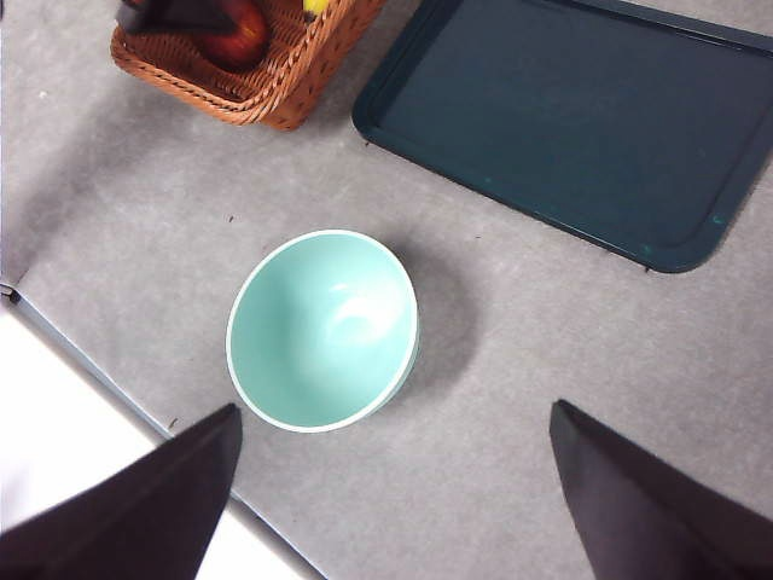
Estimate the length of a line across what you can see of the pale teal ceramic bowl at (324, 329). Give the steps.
Actual size ≈ 11.9 cm
Edges: (314, 232), (330, 431)
Size in pixels = √((330 - 314)² + (431 - 232)²) = 200 px
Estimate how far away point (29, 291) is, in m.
0.470
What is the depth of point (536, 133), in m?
0.367
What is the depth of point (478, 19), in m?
0.411
